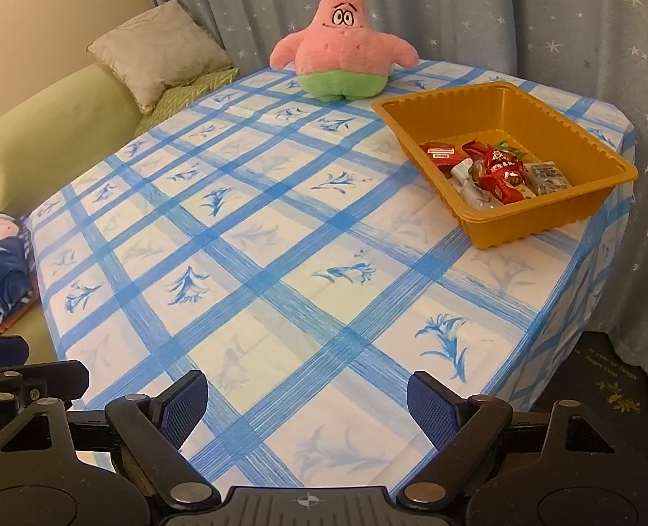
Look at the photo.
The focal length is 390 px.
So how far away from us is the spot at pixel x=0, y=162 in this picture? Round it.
~106 centimetres
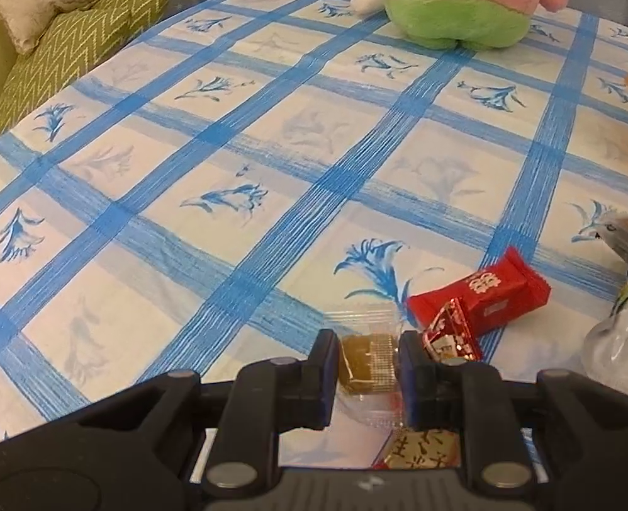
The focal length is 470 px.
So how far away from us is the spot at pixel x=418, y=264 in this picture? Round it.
~26 centimetres
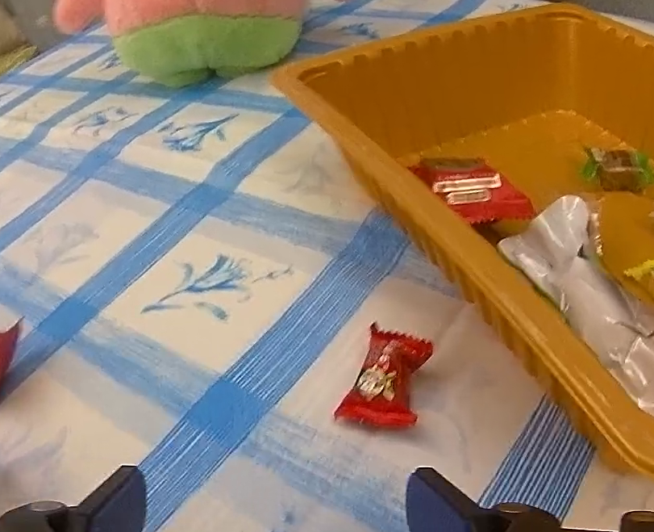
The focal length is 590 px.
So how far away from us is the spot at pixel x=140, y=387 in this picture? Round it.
~25 centimetres
